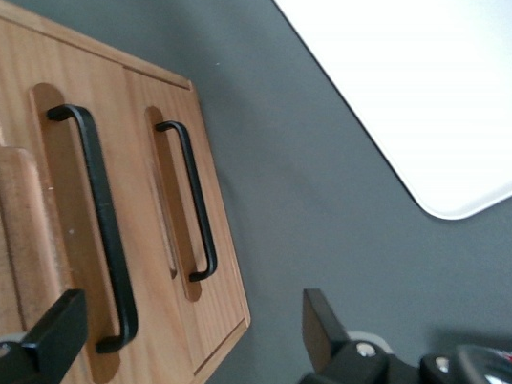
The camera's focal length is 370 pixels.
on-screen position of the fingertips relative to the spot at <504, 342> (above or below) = above
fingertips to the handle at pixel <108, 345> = 12 centimeters
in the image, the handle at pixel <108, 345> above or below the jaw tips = below
